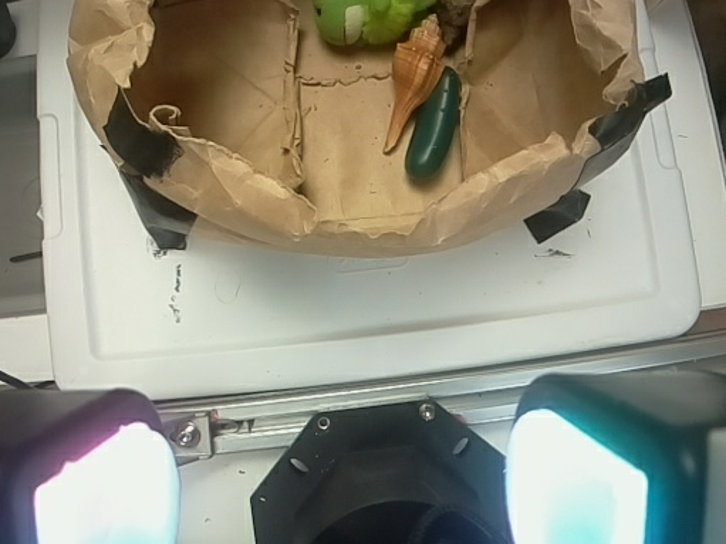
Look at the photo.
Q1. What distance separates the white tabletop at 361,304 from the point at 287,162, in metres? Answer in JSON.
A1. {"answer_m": 0.099}

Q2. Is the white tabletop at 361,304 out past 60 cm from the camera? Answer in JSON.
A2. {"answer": false}

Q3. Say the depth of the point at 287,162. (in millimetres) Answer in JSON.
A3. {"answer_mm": 286}

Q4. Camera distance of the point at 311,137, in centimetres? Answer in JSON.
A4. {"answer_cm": 29.4}

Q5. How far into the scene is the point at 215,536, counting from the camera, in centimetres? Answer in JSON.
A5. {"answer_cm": 28.2}

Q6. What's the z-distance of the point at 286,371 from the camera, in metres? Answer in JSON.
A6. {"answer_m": 0.285}

